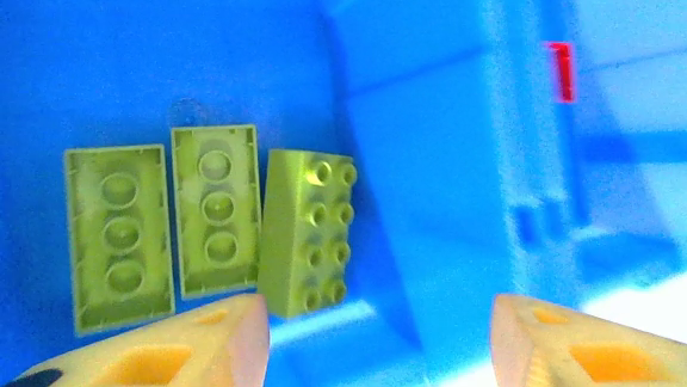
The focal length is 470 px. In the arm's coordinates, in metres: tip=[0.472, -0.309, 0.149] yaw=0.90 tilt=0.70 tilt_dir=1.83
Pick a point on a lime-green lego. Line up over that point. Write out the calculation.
Lime-green lego: at (121, 255)
Spot straight below the gripper: (260, 255)
Gap right in the picture: about -0.048 m
Gap up in the picture: about 0.003 m
Picture right, in the arm's axes = (cos(yaw), sin(yaw)) = (cos(0.90), sin(0.90)) = (0.622, 0.783)
Picture up, in the arm's axes = (-sin(yaw), cos(yaw)) = (-0.783, 0.622)
Move = gap right * picture right + gap up * picture up = -0.048 * (0.622, 0.783) + 0.003 * (-0.783, 0.622) = (-0.032, -0.036) m
Goal = tip + move = (0.472, -0.309) + (-0.032, -0.036) = (0.440, -0.345) m
Distance to move = sqrt((-0.032)^2 + (-0.036)^2) = 0.048 m
Lined up before the move (within 0.02 m)? 0.048 >= 0.02, so no
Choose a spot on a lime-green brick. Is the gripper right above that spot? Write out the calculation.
Lime-green brick: at (218, 207)
Spot straight below the gripper: (260, 255)
Gap right in the picture: about -0.015 m
Gap up in the picture: about 0.019 m
Picture right, in the arm's axes = (cos(yaw), sin(yaw)) = (cos(0.90), sin(0.90)) = (0.622, 0.783)
Picture up, in the arm's axes = (-sin(yaw), cos(yaw)) = (-0.783, 0.622)
Move = gap right * picture right + gap up * picture up = -0.015 * (0.622, 0.783) + 0.019 * (-0.783, 0.622) = (-0.024, 0.000) m
Goal = tip + move = (0.472, -0.309) + (-0.024, 0.000) = (0.448, -0.309) m
Distance to move = sqrt((-0.024)^2 + 0.000^2) = 0.024 m
Lined up (within 0.02 m)? 0.024 >= 0.02, so no
